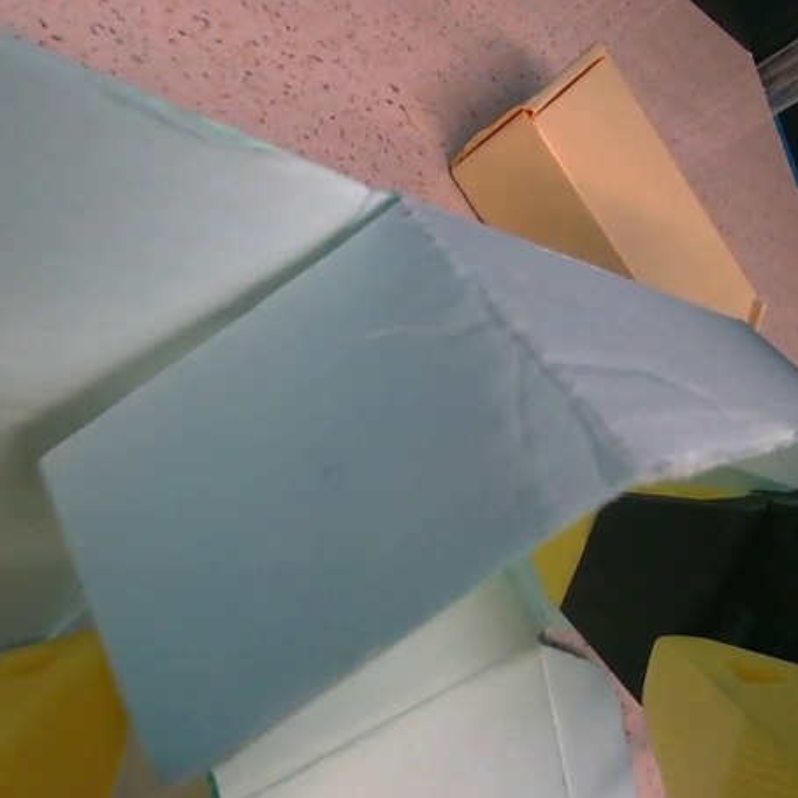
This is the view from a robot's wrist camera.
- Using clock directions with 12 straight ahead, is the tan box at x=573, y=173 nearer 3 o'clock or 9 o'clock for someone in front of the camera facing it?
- 9 o'clock
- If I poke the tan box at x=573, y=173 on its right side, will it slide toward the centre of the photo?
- Yes
